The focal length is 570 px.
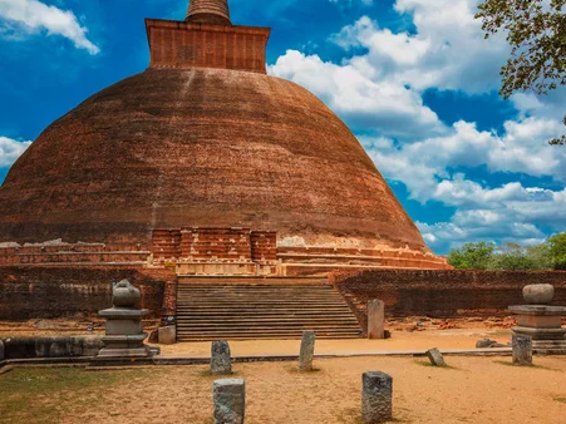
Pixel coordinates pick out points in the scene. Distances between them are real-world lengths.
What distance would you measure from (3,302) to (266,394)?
32.6ft

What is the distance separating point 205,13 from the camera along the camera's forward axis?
29.4 metres

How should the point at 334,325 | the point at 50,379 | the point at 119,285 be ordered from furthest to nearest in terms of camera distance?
1. the point at 334,325
2. the point at 119,285
3. the point at 50,379

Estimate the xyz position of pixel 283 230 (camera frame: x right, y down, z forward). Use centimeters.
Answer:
(0, 68, 2162)

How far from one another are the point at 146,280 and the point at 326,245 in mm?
8753

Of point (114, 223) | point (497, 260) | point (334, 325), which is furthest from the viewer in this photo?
point (497, 260)

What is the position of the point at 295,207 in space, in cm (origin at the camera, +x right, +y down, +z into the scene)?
(49, -18, 2248)

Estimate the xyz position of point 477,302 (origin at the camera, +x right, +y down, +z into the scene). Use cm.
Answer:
(559, 261, 1664)

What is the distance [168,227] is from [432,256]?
12.2 metres

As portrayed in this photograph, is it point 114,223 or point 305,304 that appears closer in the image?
point 305,304

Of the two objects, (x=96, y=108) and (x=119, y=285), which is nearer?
(x=119, y=285)

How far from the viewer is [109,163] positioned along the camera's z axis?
2273cm

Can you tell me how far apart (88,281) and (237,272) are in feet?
15.9

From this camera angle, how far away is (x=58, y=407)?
6097mm

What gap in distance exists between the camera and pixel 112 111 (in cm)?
2488

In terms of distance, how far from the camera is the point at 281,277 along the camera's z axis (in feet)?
54.9

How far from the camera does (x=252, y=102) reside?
2566 centimetres

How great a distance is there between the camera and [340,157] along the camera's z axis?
2589cm

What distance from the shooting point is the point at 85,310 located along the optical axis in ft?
47.0

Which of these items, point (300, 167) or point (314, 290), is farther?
point (300, 167)

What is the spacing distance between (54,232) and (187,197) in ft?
16.6

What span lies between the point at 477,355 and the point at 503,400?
3884 mm

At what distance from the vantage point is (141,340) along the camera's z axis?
901cm
